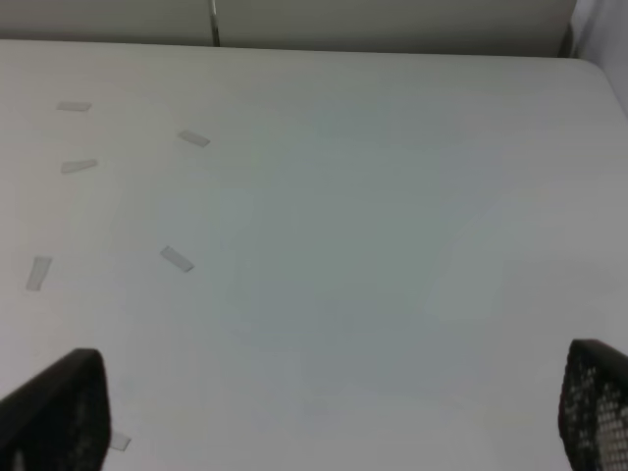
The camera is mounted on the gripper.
From where this photo was taken, how far away is the point at (194, 175)?
=> In camera coordinates, the point at (194, 175) has a depth of 528 millimetres.
What is the depth value of the point at (346, 336)?
=> Seen from the camera, the point at (346, 336) lies at a depth of 417 millimetres.
What's the extra depth of the point at (287, 183) beyond the point at (594, 401)?
=> The difference in camera distance, the point at (287, 183) minus the point at (594, 401), is 416 millimetres.
depth of the point at (133, 371)
=> Looking through the camera, the point at (133, 371) is about 401 millimetres away.
Looking at this photo, what's the depth of the point at (240, 235)?
=> Relative to the camera, the point at (240, 235) sits at a depth of 478 millimetres.
Camera distance of the point at (126, 416)?
=> Seen from the camera, the point at (126, 416) lies at a depth of 389 millimetres.
Estimate the real-world distance between the point at (240, 235) and the point at (594, 401).
=> distance from the point at (240, 235) to the point at (594, 401) is roughly 387 millimetres
